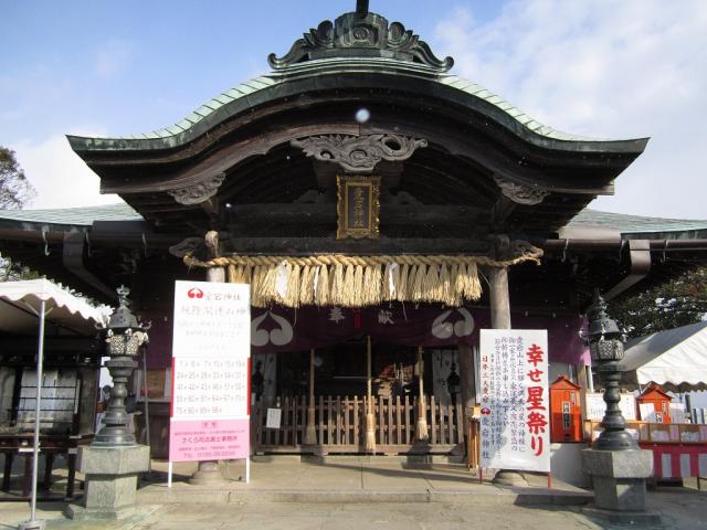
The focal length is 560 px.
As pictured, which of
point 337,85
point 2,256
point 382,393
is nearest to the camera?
point 337,85

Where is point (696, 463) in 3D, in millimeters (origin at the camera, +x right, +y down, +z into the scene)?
(5955, 3443, 9688)

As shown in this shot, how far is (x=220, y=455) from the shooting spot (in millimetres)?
7379

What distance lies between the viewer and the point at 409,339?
10.2m

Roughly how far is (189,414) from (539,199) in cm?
554

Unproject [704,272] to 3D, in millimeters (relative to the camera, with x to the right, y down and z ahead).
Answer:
(16126, 330, 25656)

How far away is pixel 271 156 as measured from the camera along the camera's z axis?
8.23 m

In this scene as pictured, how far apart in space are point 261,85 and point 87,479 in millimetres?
5779

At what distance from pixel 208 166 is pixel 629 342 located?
19131mm

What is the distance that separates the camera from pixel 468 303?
33.3 ft

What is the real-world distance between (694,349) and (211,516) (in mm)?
13136

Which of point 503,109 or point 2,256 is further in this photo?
point 2,256

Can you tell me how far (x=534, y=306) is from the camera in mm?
10281

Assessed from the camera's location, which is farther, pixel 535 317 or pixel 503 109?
pixel 535 317

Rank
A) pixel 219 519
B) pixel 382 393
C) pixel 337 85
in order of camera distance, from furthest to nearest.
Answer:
pixel 382 393 → pixel 337 85 → pixel 219 519

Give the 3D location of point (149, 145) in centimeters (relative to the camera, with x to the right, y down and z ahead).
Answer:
(-273, -161, 748)

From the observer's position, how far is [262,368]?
12.1 metres

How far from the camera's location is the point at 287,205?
8648 mm

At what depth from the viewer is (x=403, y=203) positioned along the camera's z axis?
347 inches

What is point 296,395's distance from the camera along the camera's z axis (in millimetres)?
11281

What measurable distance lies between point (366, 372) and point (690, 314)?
22151 mm

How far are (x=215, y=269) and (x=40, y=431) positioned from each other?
3.42 meters

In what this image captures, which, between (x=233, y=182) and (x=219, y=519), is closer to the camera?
(x=219, y=519)
